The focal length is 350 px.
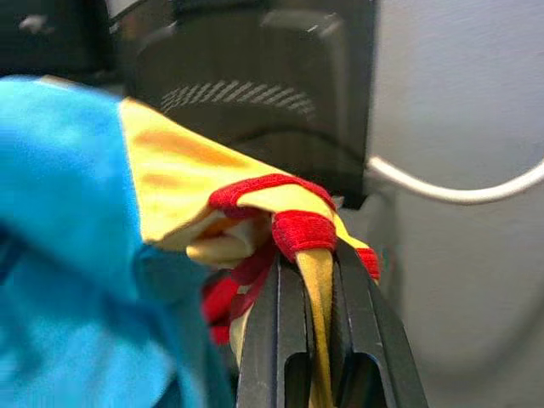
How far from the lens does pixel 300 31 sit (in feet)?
1.379

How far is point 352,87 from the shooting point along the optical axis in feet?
1.360

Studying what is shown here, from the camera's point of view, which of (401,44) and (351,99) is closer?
(351,99)

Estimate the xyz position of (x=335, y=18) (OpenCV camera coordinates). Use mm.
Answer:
(73, -208, 397)

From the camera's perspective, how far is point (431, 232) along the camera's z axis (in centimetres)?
57.7

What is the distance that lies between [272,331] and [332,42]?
0.405 meters

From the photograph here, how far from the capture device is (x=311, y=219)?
0.084 metres

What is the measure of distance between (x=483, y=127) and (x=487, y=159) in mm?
46

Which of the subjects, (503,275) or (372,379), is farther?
(503,275)

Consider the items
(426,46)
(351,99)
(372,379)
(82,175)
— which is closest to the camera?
(372,379)

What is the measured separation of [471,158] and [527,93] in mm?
104

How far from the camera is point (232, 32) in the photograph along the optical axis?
461 mm

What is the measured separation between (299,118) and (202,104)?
16.5cm

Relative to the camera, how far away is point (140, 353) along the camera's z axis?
0.432 ft

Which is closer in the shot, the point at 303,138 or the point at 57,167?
the point at 57,167

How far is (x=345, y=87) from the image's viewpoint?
0.418 metres

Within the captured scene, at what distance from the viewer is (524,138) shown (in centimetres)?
47.2

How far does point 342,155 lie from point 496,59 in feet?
0.803

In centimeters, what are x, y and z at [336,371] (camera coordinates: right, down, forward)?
(1.3, 3.5, 7.1)

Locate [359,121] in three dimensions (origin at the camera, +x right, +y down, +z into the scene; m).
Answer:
(0.107, -0.095, 0.423)

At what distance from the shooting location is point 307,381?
70 mm

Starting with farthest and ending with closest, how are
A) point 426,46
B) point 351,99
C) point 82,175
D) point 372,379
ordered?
1. point 426,46
2. point 351,99
3. point 82,175
4. point 372,379

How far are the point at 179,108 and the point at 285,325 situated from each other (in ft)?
1.773
